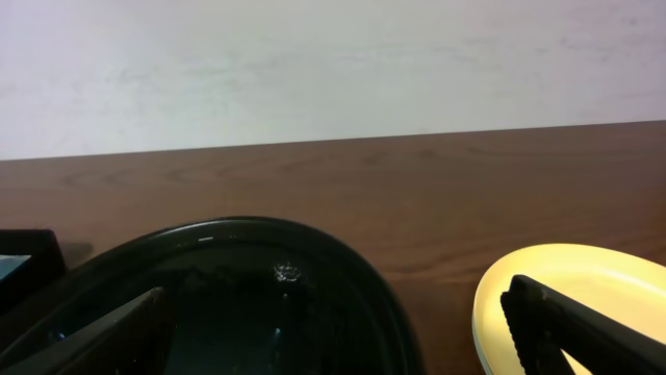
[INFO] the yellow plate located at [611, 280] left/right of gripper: Right.
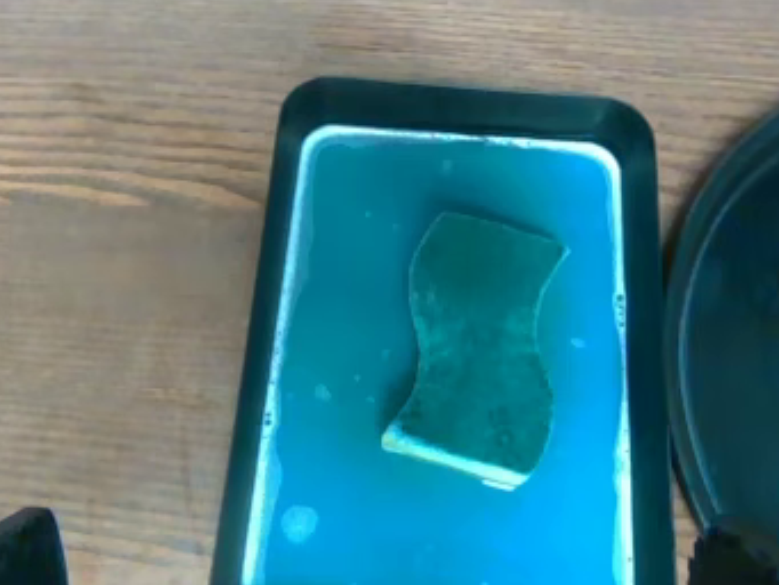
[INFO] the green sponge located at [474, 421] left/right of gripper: Right.
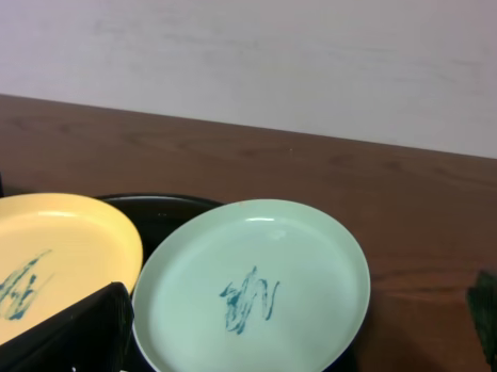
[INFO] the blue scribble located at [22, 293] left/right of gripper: Left.
